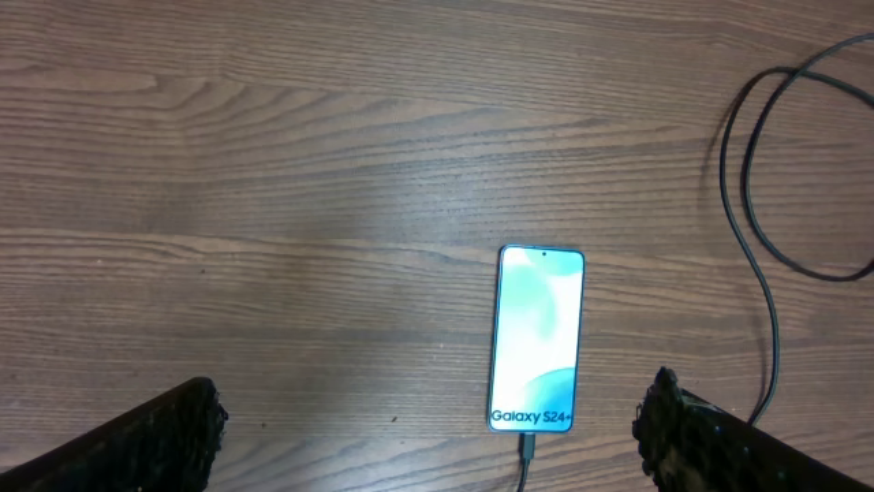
Input: If you want to line up with the phone at pixel x=541, y=272, is it a left or a right move? Answer in a sentence.
Output: Relative to the gripper, the phone at pixel x=541, y=272 is on the right.
Input: What forward advance puts the fingertips level with the phone at pixel x=541, y=272? Answer in a sentence.
Output: Looking down the gripper's axis, the fingertips are behind the phone at pixel x=541, y=272 by 25.9 cm.
